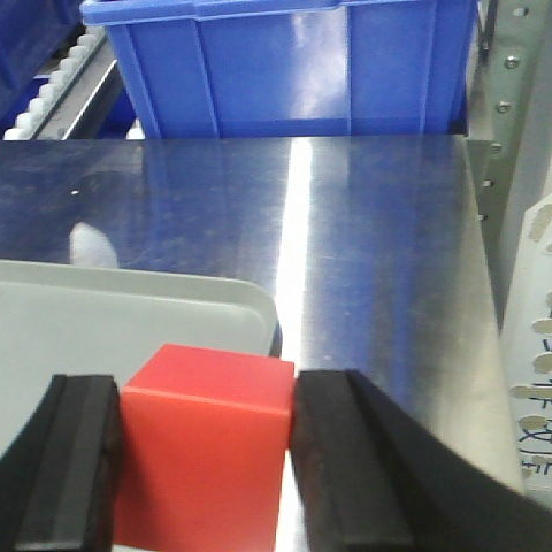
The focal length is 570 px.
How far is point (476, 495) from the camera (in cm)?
7.7
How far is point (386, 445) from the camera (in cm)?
8.9
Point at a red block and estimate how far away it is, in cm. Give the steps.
Location: (201, 466)
Endpoints: (125, 444), (285, 459)
Span in the image = √((285 − 125)² + (459 − 444)²) = 161 px
Physical span ≈ 3.0 cm
Depth = focal length × physical span / span in the image = 570 × 3.0 / 161 = 10.6 cm
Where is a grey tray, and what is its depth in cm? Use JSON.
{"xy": [10, 344], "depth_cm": 39.5}
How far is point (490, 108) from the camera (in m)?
0.552
